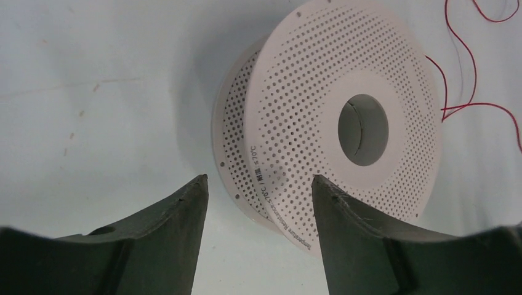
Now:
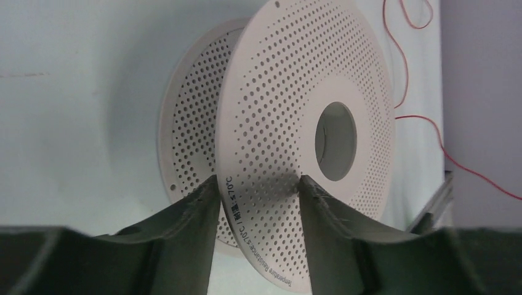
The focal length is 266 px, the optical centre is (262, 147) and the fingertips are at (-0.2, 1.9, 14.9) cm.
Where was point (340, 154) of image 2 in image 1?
[375, 145]
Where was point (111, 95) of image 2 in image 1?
[181, 93]
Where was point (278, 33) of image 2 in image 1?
[298, 37]
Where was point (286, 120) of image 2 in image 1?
[301, 110]
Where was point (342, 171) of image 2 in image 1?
[373, 159]
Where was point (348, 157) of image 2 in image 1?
[380, 146]
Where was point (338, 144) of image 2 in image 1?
[372, 136]
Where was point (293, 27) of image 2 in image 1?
[313, 32]
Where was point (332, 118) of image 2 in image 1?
[366, 111]
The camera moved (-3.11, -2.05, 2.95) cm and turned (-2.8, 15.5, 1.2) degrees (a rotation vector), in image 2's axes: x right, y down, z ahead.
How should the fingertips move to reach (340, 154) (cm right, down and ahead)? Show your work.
Match in image 1: (375, 145)
Lens distortion: small
With the camera's turn undone = (375, 145) rotated by (2.8, -15.5, -1.2) degrees = (297, 131)
Disparity in x = 297 − 340 = -43 px
Pixels from centre = 297 − 262 = 35 px
Depth = (focal length × move right − pixels from centre × move ahead) / disparity = (266 × (-3.11) − 35 × 2.95) / (-43) = (-827.26 − 103.25) / (-43) = -930.51 / (-43) = 21.6 cm
Right of the camera = (x − centre x) × depth / focal length = (340 − 262) × 21.6 / 266 = 6.3 cm
Down from the camera = (y − centre y) × depth / focal length = (154 − 147) × 21.6 / 266 = 0.6 cm
From the fingertips = (right, down, depth) − fingertips = (6.3, 0.6, 21.6) − (-0.2, 1.9, 14.9) = (6.5, -1.3, 6.7) cm
Between the fingers? no
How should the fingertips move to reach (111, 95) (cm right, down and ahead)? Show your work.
Match in image 1: (181, 93)
Lens distortion: small
With the camera's turn undone = (181, 93) rotated by (2.8, -15.5, -1.2) degrees = (90, 74)
Disparity in x = 90 − 111 = -21 px
Pixels from centre = 90 − 262 = -172 px
Depth = (focal length × move right − pixels from centre × move ahead) / disparity = (266 × (-3.11) − (-172) × 2.95) / (-21) = (-827.26 − (-507.4)) / (-21) = -319.86 / (-21) = 15.2 cm
Right of the camera = (x − centre x) × depth / focal length = (111 − 262) × 15.2 / 266 = -8.6 cm
Down from the camera = (y − centre y) × depth / focal length = (95 − 147) × 15.2 / 266 = -3.0 cm
From the fingertips = (right, down, depth) − fingertips = (-8.6, -3.0, 15.2) − (-0.2, 1.9, 14.9) = (-8.4, -4.9, 0.3) cm
Between the fingers? no
